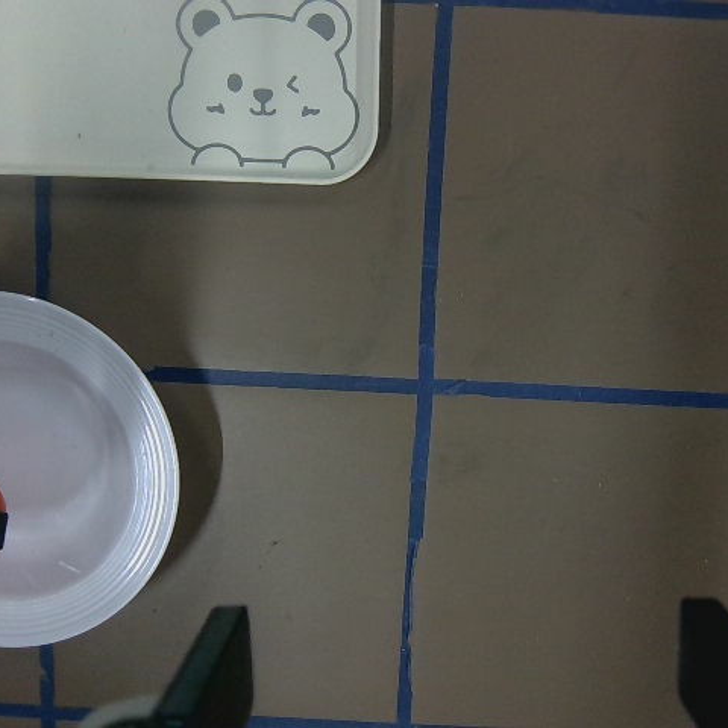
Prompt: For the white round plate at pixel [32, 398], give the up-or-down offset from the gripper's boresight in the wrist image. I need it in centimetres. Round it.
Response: 1cm up.

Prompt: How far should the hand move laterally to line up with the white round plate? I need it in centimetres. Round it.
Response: 25cm left.

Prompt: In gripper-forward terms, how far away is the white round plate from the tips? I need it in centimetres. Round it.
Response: 28cm.

